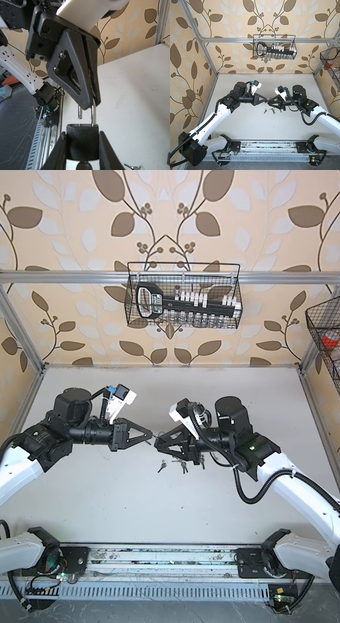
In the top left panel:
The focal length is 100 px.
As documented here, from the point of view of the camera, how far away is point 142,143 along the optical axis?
0.31m

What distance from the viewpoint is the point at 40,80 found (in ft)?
1.35

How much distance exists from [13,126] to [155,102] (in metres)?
0.69

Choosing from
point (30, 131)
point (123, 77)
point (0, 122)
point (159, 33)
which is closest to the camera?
point (30, 131)

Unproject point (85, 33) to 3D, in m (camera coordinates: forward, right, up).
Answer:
(0.125, 0.001, 0.065)

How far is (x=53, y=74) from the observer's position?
0.420 feet

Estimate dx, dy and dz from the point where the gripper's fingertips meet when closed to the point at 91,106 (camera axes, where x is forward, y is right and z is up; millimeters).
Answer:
(3, 10, 28)

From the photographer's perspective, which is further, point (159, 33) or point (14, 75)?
point (159, 33)

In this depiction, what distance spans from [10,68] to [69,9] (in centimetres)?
35.4

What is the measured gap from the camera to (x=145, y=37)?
2.237ft

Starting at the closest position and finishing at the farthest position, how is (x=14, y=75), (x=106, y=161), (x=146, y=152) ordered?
(x=106, y=161), (x=146, y=152), (x=14, y=75)

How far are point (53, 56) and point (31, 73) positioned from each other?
0.32 metres

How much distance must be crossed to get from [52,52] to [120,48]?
0.69 meters

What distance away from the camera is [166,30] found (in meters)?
0.62

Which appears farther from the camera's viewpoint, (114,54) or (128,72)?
(114,54)

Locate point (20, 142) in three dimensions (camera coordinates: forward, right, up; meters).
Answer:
(0.432, -0.292, -0.245)

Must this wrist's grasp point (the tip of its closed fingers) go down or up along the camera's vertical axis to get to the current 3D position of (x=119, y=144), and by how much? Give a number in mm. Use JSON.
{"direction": "down", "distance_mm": 136}

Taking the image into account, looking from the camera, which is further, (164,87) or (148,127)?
(164,87)

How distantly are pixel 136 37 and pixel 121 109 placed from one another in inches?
21.05

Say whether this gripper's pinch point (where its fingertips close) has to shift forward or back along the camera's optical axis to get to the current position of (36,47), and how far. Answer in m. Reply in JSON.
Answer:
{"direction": "forward", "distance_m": 0.018}

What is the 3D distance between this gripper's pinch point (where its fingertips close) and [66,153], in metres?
0.02

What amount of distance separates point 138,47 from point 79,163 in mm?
836

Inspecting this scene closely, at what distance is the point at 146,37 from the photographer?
682mm

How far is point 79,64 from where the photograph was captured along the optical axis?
0.324ft

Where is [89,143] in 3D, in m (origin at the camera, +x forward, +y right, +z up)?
(0.080, 0.004, -0.046)

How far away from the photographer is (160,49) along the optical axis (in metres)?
0.61

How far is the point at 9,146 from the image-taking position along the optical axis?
437mm
